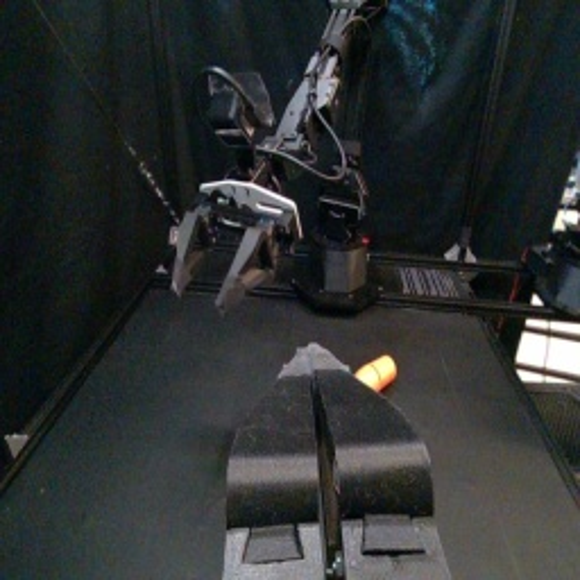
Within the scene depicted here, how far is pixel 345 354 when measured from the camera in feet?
2.200

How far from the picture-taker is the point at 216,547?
1.333 feet
